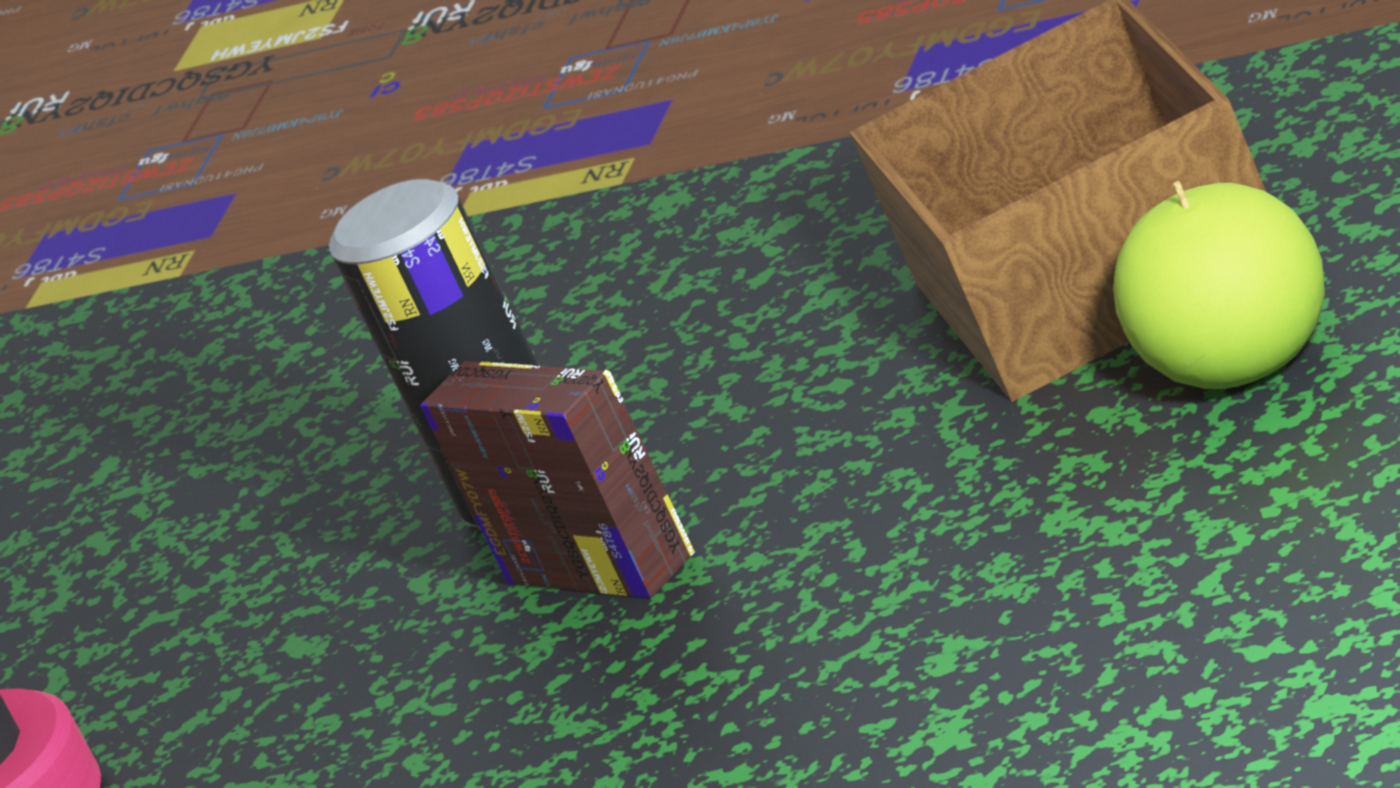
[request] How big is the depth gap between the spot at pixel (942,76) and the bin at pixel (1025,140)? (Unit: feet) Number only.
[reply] 6.1
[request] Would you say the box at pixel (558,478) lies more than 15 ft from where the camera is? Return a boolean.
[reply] False
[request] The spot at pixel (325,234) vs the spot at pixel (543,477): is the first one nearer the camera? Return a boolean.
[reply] False
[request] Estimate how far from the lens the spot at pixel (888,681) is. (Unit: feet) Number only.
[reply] 7.3
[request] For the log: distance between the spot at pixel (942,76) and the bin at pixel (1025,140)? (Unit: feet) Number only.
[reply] 6.1
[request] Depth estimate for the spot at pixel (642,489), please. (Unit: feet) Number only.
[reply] 7.7
